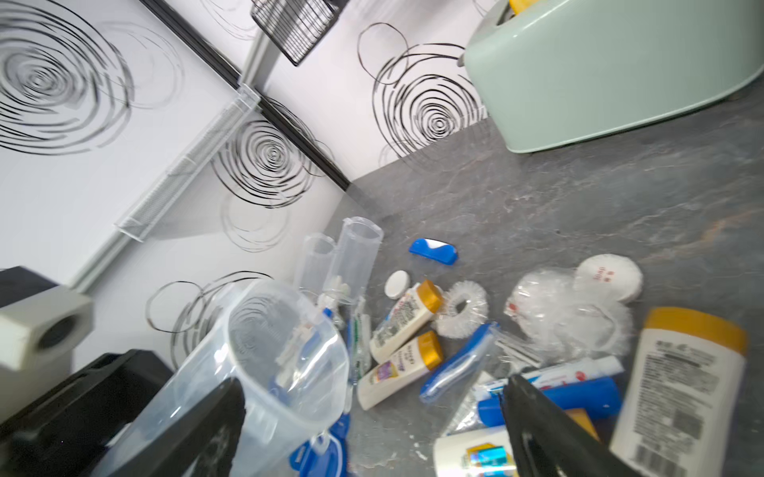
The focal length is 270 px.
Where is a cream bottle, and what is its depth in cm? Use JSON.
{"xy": [418, 358], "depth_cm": 30.1}
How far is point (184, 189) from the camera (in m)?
0.663
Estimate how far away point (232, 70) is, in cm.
76.9
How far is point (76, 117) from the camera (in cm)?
58.7
